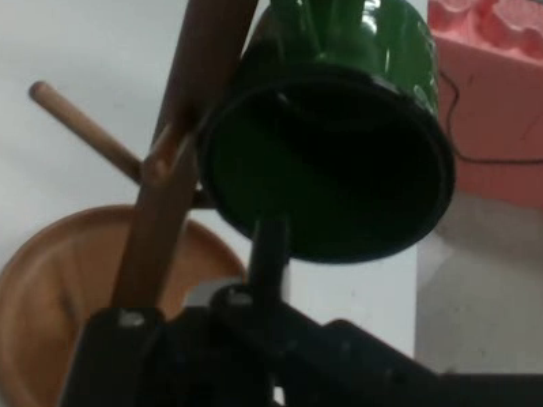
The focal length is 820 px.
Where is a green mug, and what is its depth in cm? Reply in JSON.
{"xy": [321, 138], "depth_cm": 36.1}
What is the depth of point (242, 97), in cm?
27.3
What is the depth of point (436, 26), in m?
1.242
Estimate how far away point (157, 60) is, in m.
0.640
